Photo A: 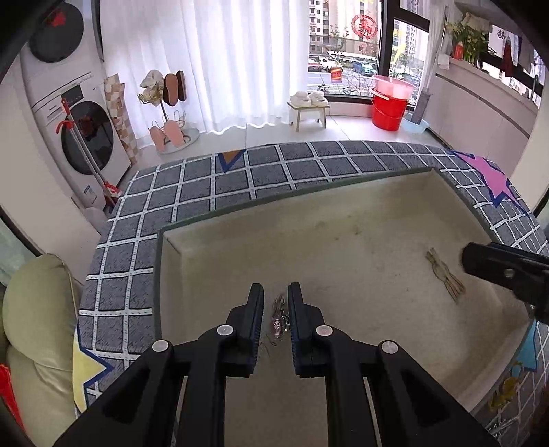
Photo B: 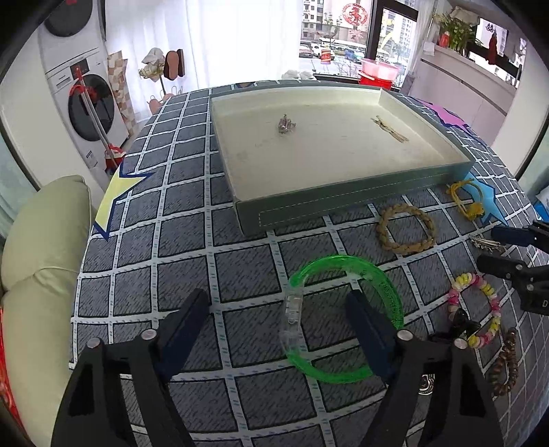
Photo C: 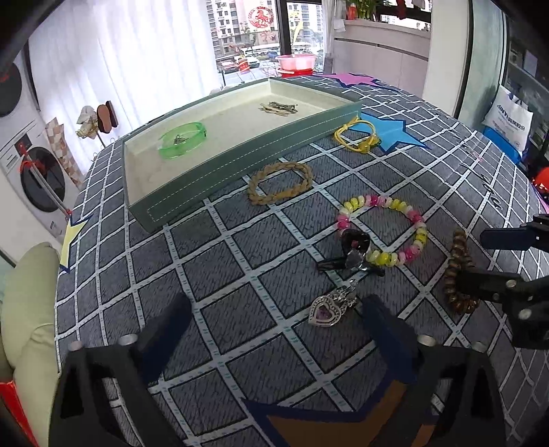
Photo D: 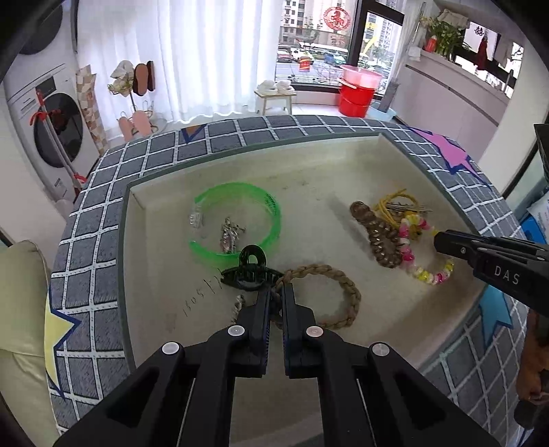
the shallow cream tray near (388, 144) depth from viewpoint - 0.217 m.
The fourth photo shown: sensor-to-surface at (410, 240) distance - 0.166 m.
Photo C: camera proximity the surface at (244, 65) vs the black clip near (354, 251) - The black clip near (354, 251).
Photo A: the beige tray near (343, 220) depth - 0.183 m.
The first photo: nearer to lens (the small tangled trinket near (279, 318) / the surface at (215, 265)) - The small tangled trinket near (279, 318).
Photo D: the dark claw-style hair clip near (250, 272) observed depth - 0.130 m.
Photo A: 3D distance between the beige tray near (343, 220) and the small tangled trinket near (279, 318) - 0.102 m.
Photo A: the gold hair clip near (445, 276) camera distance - 0.140 m.
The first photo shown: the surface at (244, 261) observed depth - 0.163 m.
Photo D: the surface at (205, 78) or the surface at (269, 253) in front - The surface at (269, 253).
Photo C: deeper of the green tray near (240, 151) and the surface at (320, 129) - The surface at (320, 129).
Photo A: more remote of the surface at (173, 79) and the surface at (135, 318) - The surface at (173, 79).
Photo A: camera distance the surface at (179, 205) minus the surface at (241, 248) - 0.043 m.
